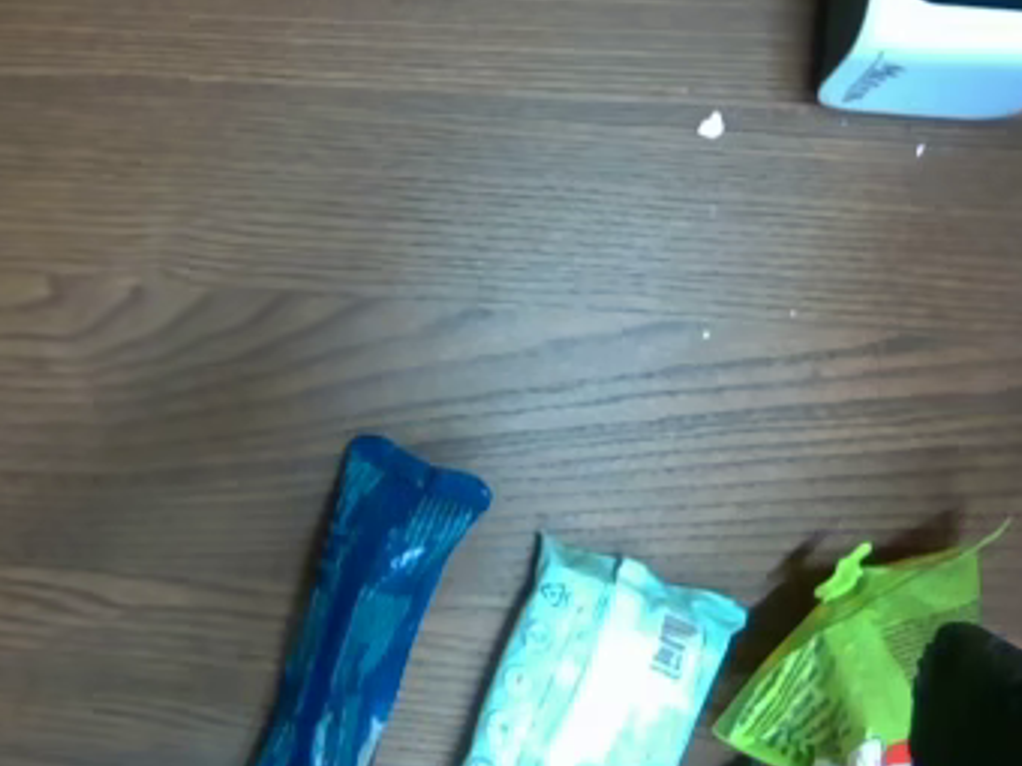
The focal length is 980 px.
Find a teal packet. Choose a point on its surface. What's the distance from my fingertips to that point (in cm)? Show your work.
Where the fingertips would meet: pixel (377, 678), depth ≈ 9.5 cm
Teal packet: pixel (617, 644), depth ≈ 37.3 cm
Forward = object depth - fingertip depth = 37.3 - 9.5 = 27.8 cm
Right of the fingertips ≈ 8.9 cm
Down from the fingertips ≈ 8.5 cm
Total distance = √(forward² + right² + down²) = √(27.8² + 8.9² + 8.5²) = 30.4 cm
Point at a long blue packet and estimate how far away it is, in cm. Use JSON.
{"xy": [413, 506], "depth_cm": 37.7}
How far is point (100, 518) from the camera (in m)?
0.411
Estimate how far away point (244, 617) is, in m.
0.407
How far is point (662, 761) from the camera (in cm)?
36.9
